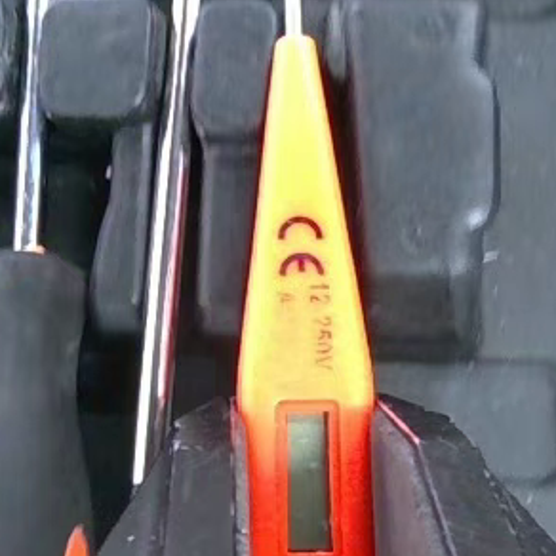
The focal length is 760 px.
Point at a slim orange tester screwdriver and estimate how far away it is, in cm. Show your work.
Position in the image: (303, 303)
Edges: (237, 374), (372, 369)
Size in pixels = √((372 − 237)² + (374 − 369)²) = 135 px
Physical size ≈ 1.6 cm
Distance = focal length × physical size ÷ size in pixels = 760 × 1.6 ÷ 135 = 9.0 cm
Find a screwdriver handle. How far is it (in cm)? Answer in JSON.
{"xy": [4, 496], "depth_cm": 10.4}
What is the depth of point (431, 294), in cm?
10.1
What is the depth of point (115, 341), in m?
0.11
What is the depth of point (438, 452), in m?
0.08
